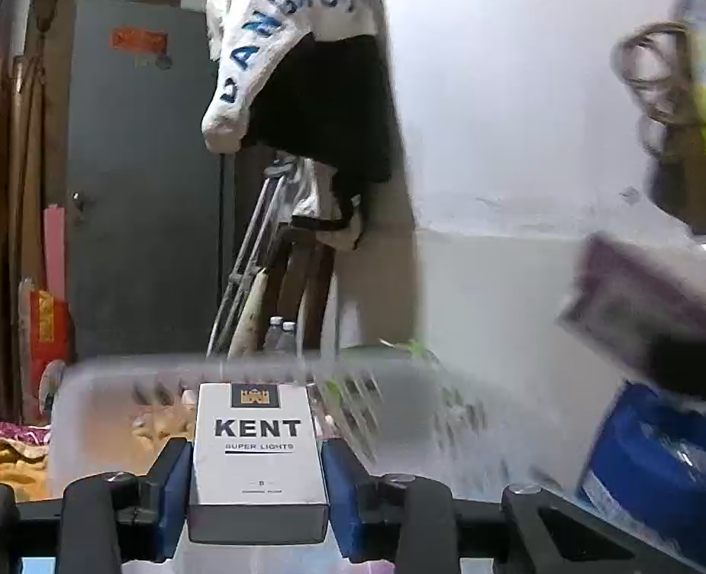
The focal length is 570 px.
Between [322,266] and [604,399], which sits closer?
[604,399]

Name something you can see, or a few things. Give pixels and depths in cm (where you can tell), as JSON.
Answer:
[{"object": "purple box", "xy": [630, 308]}, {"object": "white KENT cigarette pack", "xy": [258, 453]}, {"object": "clear plastic bin", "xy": [154, 388]}, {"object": "grey door", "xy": [142, 163], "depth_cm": 249.6}, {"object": "blue bag", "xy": [668, 469], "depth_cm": 63.9}]

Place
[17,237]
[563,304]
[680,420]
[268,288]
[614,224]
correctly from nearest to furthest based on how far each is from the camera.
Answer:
[680,420] < [614,224] < [563,304] < [268,288] < [17,237]

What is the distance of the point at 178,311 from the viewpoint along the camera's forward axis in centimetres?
268.3

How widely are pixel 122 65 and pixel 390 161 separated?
64.75 inches

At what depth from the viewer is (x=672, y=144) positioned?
0.568 metres

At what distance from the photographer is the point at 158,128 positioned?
2.507m

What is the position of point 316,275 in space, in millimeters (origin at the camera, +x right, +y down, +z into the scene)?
(-109, -33, 1707)

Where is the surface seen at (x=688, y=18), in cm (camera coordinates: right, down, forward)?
(36.2, -27.9, 47.2)

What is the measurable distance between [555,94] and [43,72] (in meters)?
2.368

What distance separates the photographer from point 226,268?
280.1 cm

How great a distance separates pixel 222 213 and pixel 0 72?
127.3cm

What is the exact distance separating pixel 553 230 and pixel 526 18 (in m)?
0.419

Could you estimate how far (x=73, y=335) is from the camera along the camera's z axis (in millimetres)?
2413

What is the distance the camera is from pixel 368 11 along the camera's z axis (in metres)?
1.437

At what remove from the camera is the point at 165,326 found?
2.649 meters

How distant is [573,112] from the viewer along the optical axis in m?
0.937

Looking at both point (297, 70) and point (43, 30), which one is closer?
point (297, 70)
